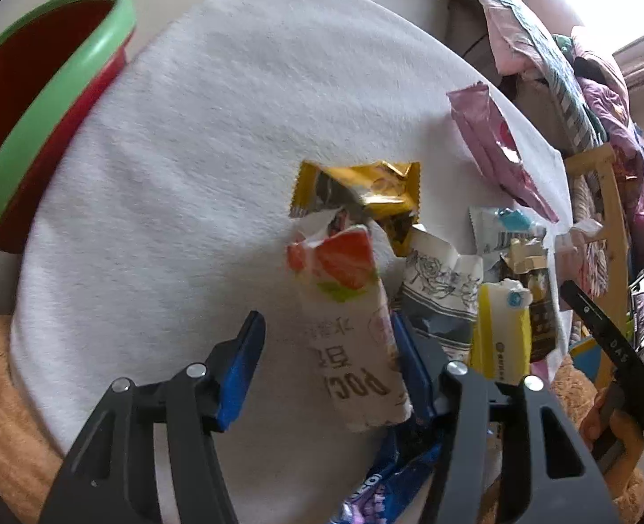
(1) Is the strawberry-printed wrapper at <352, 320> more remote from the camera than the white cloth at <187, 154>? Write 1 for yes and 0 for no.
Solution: 0
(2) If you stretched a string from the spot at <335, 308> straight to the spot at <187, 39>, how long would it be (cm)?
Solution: 19.5 centimetres.
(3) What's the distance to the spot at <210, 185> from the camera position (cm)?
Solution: 12.4 centimetres.
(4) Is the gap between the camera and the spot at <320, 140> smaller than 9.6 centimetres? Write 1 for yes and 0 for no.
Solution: 0
